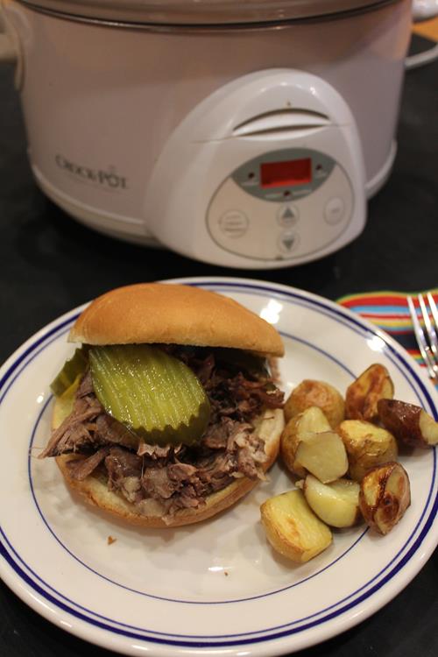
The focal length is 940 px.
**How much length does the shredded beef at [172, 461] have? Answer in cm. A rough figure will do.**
12 centimeters

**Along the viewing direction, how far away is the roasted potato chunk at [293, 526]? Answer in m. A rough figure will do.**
0.43 meters

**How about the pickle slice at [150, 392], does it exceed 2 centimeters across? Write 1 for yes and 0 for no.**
1

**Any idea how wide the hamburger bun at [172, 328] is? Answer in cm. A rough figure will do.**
11 centimeters

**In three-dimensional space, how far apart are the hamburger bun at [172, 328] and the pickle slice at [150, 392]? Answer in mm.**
33 millimeters

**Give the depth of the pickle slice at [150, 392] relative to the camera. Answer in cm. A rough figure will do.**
45 centimeters

